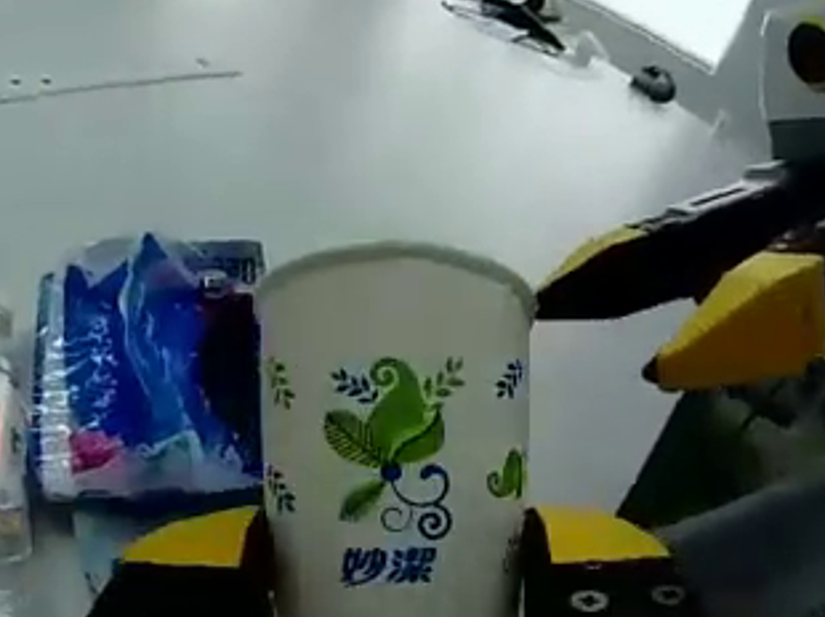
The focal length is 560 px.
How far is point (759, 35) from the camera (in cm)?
182.0
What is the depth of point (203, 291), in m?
0.29
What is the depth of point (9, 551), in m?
0.15
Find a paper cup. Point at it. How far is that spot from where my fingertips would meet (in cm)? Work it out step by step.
Where the fingertips would meet: at (387, 483), depth ≈ 12.4 cm
Paper cup: at (395, 344), depth ≈ 10.2 cm
Forward = object depth - fingertip depth = 10.2 - 12.4 = -2.2 cm
Right of the fingertips ≈ 0.2 cm
Down from the fingertips ≈ -3.6 cm
Total distance = √(forward² + right² + down²) = √((-2.2)² + 0.2² + (-3.6)²) = 4.2 cm
